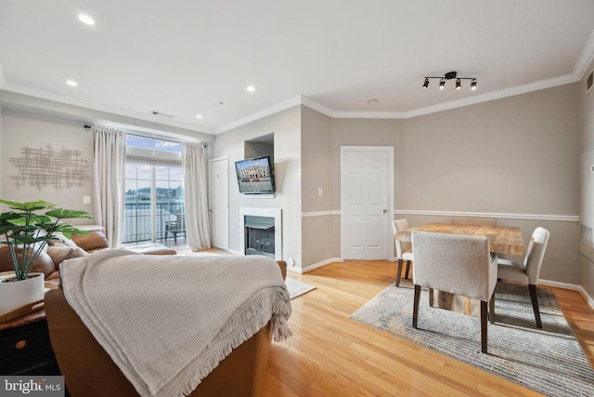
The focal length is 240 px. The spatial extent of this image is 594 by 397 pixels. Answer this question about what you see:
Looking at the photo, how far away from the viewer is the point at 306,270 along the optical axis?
3.59m

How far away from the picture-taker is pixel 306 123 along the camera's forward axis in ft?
11.9

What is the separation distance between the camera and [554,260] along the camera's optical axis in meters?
2.94

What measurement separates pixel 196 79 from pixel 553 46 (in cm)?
384

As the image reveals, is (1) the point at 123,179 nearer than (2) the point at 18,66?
No

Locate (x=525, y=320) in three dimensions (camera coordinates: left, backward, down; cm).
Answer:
(-206, -212, 109)

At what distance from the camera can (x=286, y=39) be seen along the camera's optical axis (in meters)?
2.23

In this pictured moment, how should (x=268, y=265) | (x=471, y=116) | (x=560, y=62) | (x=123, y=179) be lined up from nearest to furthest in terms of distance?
(x=268, y=265)
(x=560, y=62)
(x=471, y=116)
(x=123, y=179)

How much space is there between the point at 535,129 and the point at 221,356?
4300 millimetres

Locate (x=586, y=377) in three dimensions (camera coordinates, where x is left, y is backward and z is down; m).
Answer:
(-1.81, -1.48, 1.12)

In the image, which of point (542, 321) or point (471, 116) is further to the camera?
point (471, 116)

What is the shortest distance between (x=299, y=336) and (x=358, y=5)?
2.67 m

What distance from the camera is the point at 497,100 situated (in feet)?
10.9

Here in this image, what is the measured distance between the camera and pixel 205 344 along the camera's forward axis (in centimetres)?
91

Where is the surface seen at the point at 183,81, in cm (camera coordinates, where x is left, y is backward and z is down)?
(146, -302, -150)

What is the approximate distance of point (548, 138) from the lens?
298 centimetres

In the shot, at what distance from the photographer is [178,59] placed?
255 cm

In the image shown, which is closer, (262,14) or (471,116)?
(262,14)

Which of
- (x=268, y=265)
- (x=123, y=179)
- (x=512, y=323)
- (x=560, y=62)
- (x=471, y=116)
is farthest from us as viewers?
(x=123, y=179)

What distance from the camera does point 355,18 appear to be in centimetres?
197

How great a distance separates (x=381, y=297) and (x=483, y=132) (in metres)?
2.83

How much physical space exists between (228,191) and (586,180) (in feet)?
16.8

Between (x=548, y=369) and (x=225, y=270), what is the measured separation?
2.18 m
